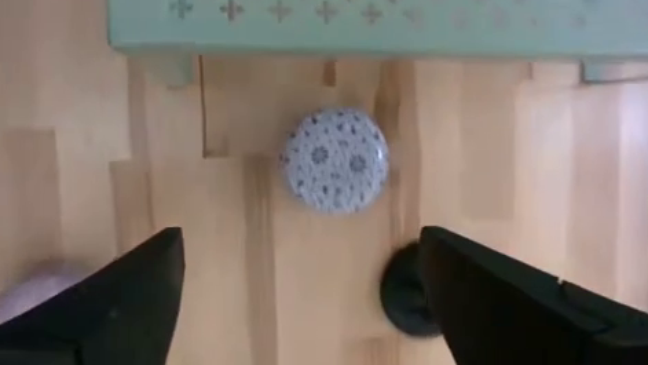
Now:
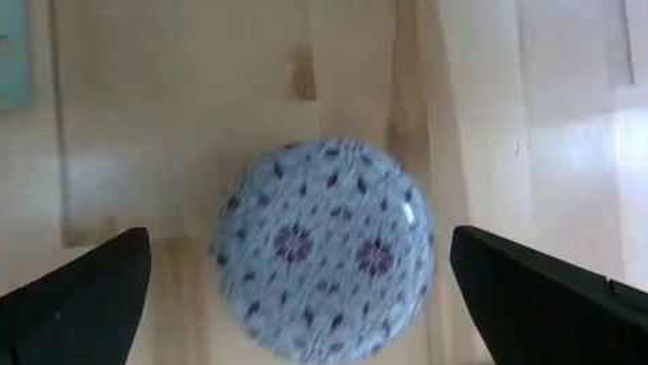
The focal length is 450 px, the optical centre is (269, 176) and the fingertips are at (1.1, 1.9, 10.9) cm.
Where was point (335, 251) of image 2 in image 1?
[339, 160]
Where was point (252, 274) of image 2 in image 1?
[300, 167]
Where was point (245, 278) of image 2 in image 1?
[297, 169]
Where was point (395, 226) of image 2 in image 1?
[368, 150]
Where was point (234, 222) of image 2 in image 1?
[293, 143]
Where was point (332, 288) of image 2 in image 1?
[337, 176]
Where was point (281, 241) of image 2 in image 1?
[314, 154]
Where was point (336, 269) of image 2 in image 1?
[339, 168]
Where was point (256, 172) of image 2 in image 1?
[303, 121]
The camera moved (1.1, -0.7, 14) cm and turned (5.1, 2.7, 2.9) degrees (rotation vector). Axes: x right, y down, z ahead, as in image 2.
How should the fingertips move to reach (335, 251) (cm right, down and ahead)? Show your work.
In image 1: (339, 160)
Lens distortion: small
Corrected for the turn = (339, 160) rotated by (-5.1, -2.7, -2.9) degrees = (318, 197)
Disparity in y = 197 - 251 = -54 px
Pixels from centre = 197 - 176 = 21 px
Depth = (focal length * move down - pixels from centre * move ahead) / disparity = (450 * (-0.7) - 21 * 14) / (-54) = (-315 - 294) / (-54) = -609 / (-54) = 11.3 cm
Right of the camera = (x - centre x) * depth / focal length = (335 - 269) * 11.3 / 450 = 1.7 cm
Down from the camera = (y - centre y) * depth / focal length = (251 - 176) * 11.3 / 450 = 1.9 cm
From the fingertips = (right, down, depth) - fingertips = (1.7, 1.9, 11.3) - (1.1, 1.9, 10.9) = (0.6, 0.0, 0.4) cm
Would closing now pinch that exact spot? yes
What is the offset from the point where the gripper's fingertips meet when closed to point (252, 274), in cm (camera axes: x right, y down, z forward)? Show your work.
In image 1: (300, 167)
Lens distortion: small
Corrected for the turn = (300, 167) rotated by (-5.1, -2.7, -2.9) degrees = (279, 206)
Disparity in y = 206 - 274 = -68 px
Pixels from centre = 206 - 176 = 30 px
Depth = (focal length * move down - pixels from centre * move ahead) / disparity = (450 * (-0.7) - 30 * 14) / (-68) = (-315 - 420) / (-68) = -735 / (-68) = 10.8 cm
Right of the camera = (x - centre x) * depth / focal length = (252 - 269) * 10.8 / 450 = -0.4 cm
Down from the camera = (y - centre y) * depth / focal length = (274 - 176) * 10.8 / 450 = 2.4 cm
From the fingertips = (right, down, depth) - fingertips = (-0.4, 2.4, 10.8) - (1.1, 1.9, 10.9) = (-1.5, 0.5, -0.1) cm
Would closing now pinch that exact spot? yes
